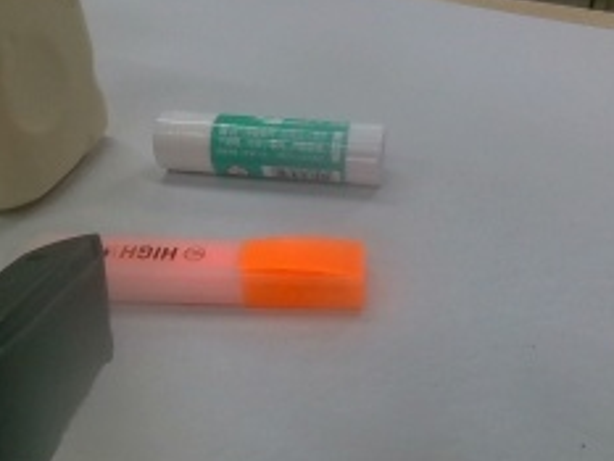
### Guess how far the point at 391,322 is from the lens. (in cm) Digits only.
18.2

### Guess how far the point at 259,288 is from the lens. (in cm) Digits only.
18.3

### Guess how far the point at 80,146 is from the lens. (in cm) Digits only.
24.9

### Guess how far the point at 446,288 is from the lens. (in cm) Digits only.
19.3

